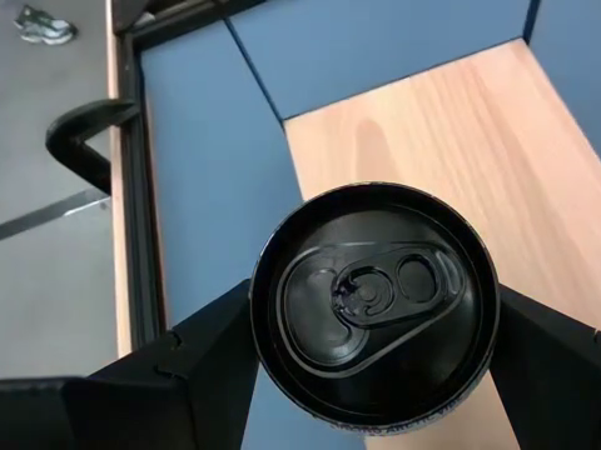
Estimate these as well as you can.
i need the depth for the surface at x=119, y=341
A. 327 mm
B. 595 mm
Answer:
A
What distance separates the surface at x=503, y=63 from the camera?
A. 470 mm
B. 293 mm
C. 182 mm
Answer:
B
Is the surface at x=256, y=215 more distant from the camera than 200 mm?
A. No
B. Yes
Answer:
B
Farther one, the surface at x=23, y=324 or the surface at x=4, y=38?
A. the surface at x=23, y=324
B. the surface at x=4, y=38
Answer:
B
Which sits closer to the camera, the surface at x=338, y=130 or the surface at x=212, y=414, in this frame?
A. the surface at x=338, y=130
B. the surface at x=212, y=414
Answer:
B
